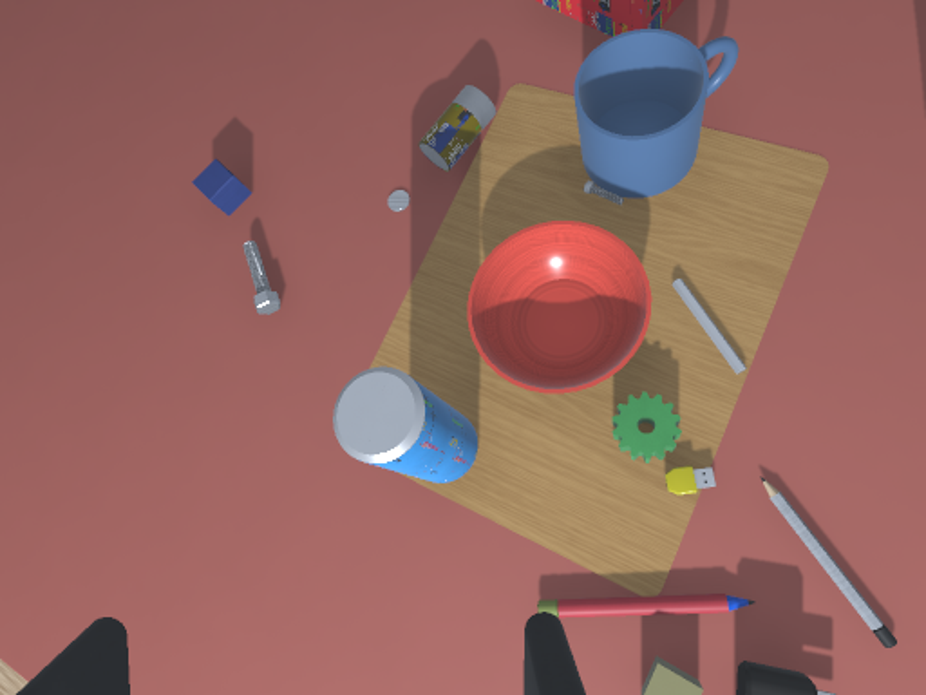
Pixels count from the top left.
<question>If I want the fingers aimed exactly at the bowl at pixel (559, 306), how do I shift them without going forward? Give it in m. Answer in a sentence.</question>
<answer>Relative to where the gripper currently aims, the bowl at pixel (559, 306) lies 0.100 meters to the right and 0.046 meters up.</answer>
<question>Which way, and how far, should the hand shift sideways to be centered on the pencil at pixel (831, 567)? Give it in m. Answer in a sentence.</question>
<answer>The left-right offset of the pencil at pixel (831, 567) with respect to the end effector is 0.245 meters to the right.</answer>
<question>lateral delta fingertips to the block at pixel (670, 681)
Give it in m. Answer in a sentence.</question>
<answer>With respect to the gripper tips, the lateral displacement of the block at pixel (670, 681) is 0.145 meters to the right.</answer>
